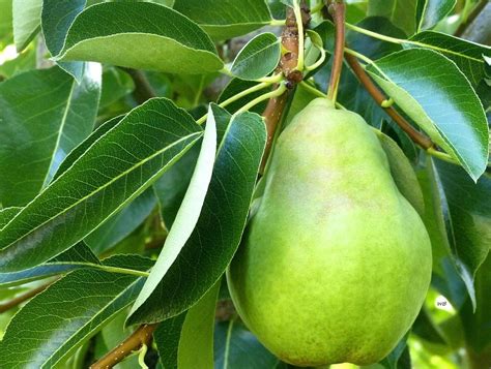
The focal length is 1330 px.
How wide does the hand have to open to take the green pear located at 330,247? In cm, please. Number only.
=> 6.9
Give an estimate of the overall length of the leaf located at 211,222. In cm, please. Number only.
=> 8.2
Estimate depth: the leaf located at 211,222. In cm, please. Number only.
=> 49.9
